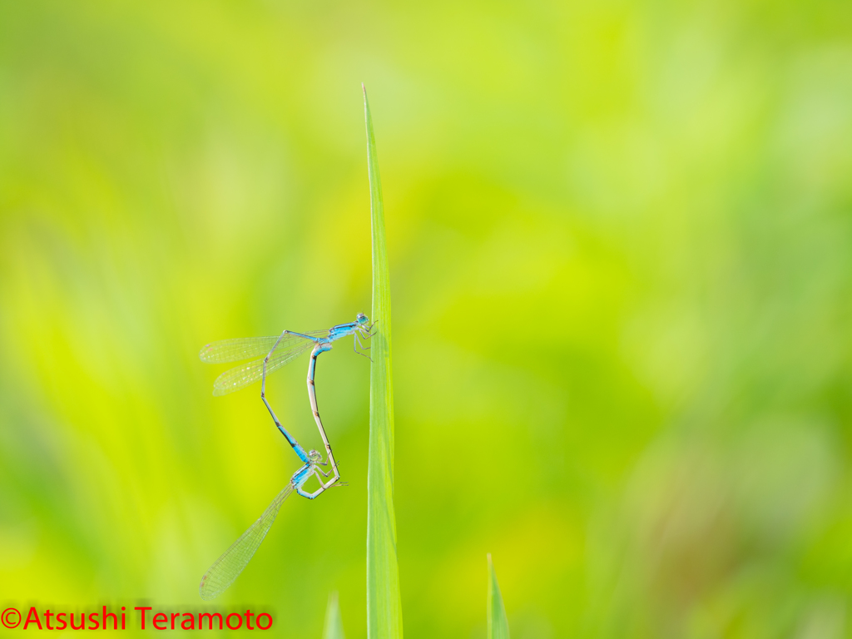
1. For this image, determine the depth of the mating damselfly pair near column 311, row 458. A rough figure will do. Answer in a sentence.
The z-distance from the camera to the mating damselfly pair near column 311, row 458 is 5 inches.
2. What's the depth to the spot at column 196, row 437? A rough figure will do. Answer in a sentence.
Relative to the camera, the spot at column 196, row 437 sits at a depth of 5 inches.
3. Looking at this photo, what's the depth of the spot at column 201, row 489? A rough figure will do. Answer in a sentence.
The depth of the spot at column 201, row 489 is 5 inches.
